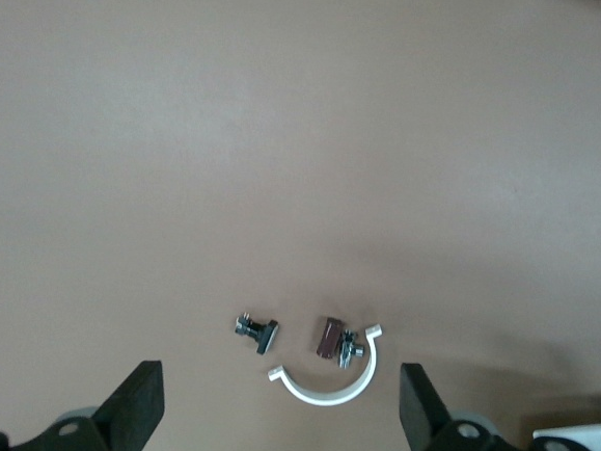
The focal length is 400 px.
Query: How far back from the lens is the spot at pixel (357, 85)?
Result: It's roughly 619 mm from the lens.
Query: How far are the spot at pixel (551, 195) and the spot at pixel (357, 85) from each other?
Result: The distance is about 355 mm.
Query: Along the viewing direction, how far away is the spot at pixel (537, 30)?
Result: It's about 605 mm away.
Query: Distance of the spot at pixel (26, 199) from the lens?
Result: Maybe 652 mm.
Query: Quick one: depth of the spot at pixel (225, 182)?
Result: Approximately 641 mm.
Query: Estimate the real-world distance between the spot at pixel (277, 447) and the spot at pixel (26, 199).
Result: Close to 590 mm.
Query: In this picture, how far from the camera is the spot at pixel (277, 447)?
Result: Looks like 692 mm.
